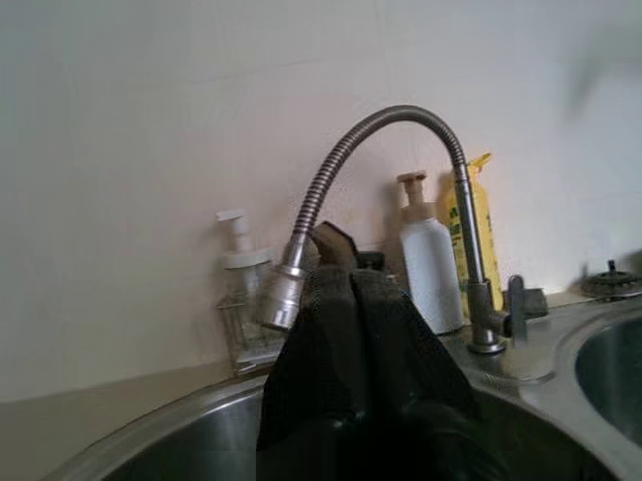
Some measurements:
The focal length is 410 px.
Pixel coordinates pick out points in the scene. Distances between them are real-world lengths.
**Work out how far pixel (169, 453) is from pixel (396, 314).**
~14.9 in

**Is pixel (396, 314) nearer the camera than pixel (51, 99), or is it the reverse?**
Pixel (396, 314)

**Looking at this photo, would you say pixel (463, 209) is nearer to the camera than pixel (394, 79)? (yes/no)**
Yes

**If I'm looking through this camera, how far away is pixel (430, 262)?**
~17.9 in

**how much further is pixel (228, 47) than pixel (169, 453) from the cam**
~5.0 in

